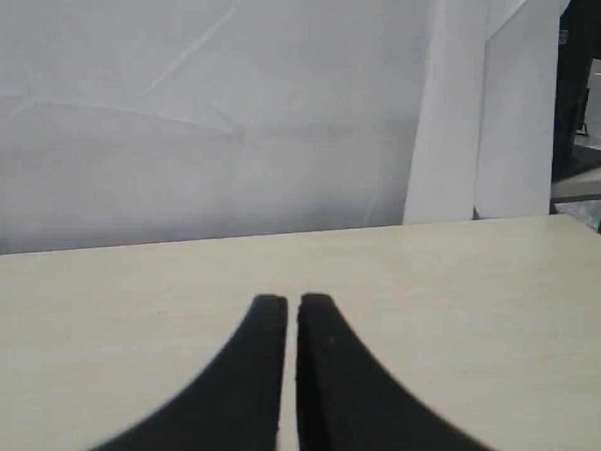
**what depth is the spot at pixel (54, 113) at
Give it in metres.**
Estimated at 0.649 metres.

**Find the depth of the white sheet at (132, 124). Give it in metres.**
Estimated at 0.673 metres.

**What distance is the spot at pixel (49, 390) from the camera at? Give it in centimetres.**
Roughly 44.4 centimetres from the viewpoint.

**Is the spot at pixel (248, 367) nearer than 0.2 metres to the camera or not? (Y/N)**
Y

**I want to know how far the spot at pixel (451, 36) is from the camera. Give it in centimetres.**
Approximately 69.1 centimetres.

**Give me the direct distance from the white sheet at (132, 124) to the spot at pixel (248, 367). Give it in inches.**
Estimated: 25.1 inches.

